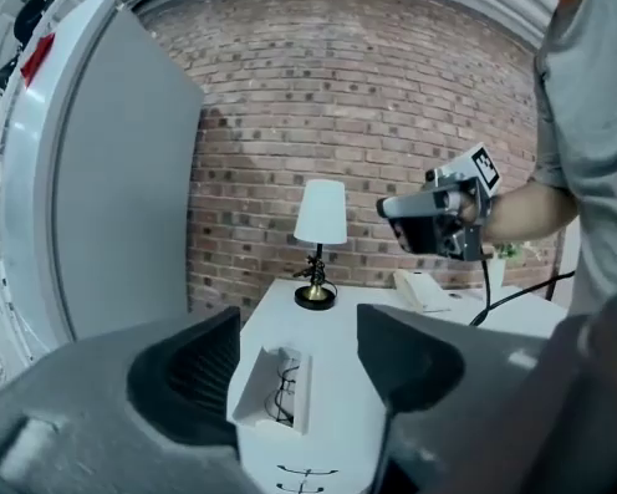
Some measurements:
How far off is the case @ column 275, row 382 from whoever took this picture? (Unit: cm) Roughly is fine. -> Estimated at 30 cm.
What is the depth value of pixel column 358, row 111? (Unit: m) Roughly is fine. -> Roughly 0.62 m from the viewpoint.
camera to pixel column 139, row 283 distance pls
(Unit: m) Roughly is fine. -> Estimated at 0.45 m.
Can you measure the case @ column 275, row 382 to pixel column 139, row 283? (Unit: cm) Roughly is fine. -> About 49 cm.
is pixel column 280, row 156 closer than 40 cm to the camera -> Nope.
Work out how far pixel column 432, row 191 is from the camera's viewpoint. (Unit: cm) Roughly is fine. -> 20 cm.
